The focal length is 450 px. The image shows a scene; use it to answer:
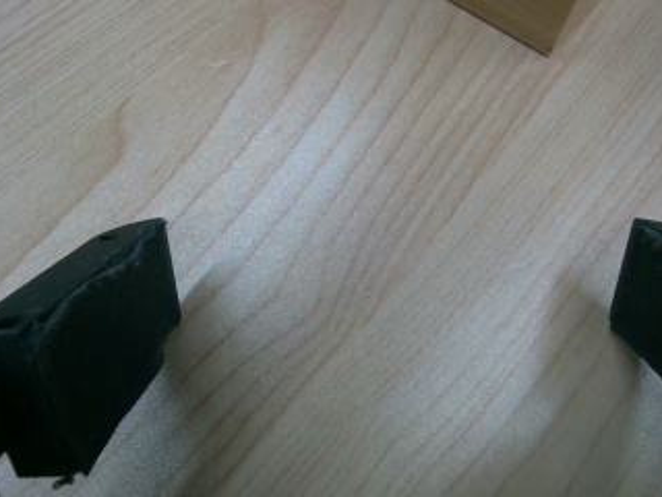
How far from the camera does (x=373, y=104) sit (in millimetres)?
116

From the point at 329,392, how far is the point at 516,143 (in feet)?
0.245

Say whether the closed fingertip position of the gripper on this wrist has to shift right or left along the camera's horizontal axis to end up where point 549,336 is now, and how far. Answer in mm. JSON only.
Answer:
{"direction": "right", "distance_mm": 28}

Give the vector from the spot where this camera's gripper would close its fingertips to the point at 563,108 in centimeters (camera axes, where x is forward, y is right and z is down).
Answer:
(0.2, 4.3, -3.9)

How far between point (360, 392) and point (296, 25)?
0.101m

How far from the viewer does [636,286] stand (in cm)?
7.3

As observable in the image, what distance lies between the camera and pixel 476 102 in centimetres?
11.5

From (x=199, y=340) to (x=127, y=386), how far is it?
0.023 meters

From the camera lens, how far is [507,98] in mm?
115

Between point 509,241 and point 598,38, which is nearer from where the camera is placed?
point 509,241

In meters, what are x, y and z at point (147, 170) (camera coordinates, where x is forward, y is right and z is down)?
(0.112, -0.044, -0.019)

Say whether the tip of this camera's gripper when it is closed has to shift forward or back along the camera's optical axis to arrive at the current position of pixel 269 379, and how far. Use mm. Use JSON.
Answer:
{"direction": "back", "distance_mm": 19}

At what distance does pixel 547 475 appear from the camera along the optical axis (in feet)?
0.267

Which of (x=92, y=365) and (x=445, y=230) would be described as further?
(x=445, y=230)

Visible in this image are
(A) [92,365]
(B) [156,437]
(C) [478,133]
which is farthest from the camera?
(C) [478,133]

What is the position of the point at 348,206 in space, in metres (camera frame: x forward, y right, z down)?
(0.105, 0.004, -0.010)

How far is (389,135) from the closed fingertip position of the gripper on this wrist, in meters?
0.031

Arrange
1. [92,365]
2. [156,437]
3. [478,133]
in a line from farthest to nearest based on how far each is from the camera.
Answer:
[478,133], [156,437], [92,365]

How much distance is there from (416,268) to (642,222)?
0.143ft

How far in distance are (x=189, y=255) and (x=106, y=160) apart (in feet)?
0.114

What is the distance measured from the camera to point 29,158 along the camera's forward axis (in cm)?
11.5

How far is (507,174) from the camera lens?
0.348ft

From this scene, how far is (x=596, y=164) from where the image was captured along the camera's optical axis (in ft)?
0.347

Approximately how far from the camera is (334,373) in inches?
3.58

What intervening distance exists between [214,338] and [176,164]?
0.146ft

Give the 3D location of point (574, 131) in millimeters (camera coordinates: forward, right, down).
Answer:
(110, 62, -30)
